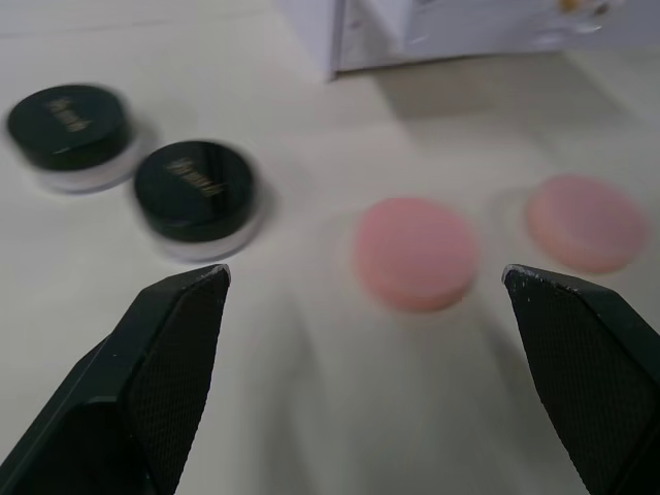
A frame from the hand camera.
> Suppose a robot must pull the black-lidded compact, not push it, so it lines up with the image centre. Which side of the black-lidded compact should the gripper hold, right or left?
Right
> Suppose the frame were flipped horizontally; would the black-lidded compact then be rightward of the round pink makeup sponge?
Yes
